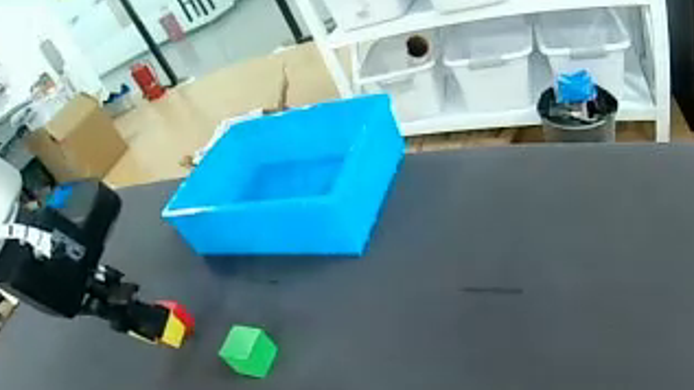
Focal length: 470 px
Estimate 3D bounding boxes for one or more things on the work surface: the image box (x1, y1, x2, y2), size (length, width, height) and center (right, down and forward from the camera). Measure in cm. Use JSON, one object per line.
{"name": "green cube", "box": [219, 324, 278, 379], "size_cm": [3.4, 3.1, 2.8], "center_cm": [-7.8, 12.7, 35.0]}

